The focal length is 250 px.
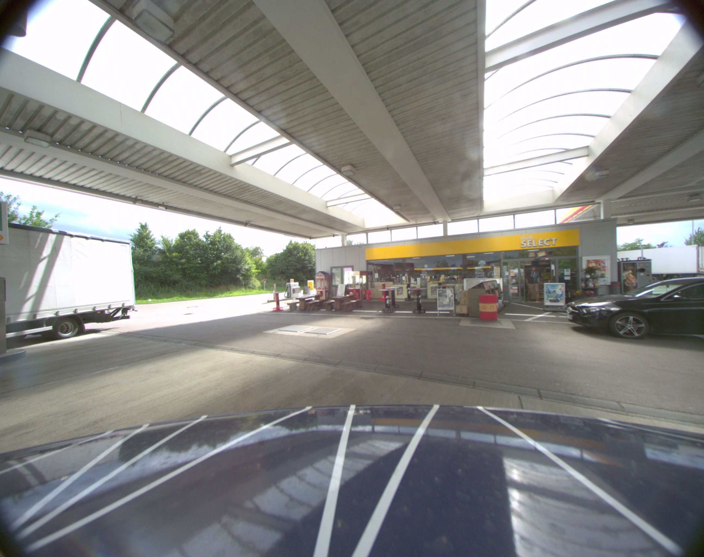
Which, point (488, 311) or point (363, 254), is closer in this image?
point (488, 311)

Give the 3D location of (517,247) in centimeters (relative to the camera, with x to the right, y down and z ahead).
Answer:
(877, -178, 1318)

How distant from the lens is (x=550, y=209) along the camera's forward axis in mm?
12876

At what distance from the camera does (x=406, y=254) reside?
16.0m

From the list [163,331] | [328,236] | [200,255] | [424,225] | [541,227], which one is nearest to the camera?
[163,331]

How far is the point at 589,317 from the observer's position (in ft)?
21.3

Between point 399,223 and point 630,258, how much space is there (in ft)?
112

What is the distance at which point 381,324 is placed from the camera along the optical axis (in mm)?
9722

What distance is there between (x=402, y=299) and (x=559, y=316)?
27.1ft

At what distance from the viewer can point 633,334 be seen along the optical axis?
19.1 ft

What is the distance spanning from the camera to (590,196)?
1101 cm

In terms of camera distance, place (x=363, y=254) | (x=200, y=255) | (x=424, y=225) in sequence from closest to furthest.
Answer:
(x=424, y=225) → (x=363, y=254) → (x=200, y=255)

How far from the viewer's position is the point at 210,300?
2578 centimetres

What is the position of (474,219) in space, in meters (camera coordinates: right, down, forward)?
(7.09, -3.58, 14.46)

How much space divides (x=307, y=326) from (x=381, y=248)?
29.3 feet

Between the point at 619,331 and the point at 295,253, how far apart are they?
1575 inches

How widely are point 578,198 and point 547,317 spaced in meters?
5.99

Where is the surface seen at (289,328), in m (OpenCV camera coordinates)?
(-2.44, 1.78, 9.37)

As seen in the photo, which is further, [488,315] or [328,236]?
[328,236]

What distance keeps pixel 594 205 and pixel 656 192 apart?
1947 mm

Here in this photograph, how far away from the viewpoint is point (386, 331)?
8.26 meters

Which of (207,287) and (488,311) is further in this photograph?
(207,287)

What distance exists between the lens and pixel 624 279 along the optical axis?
445 inches
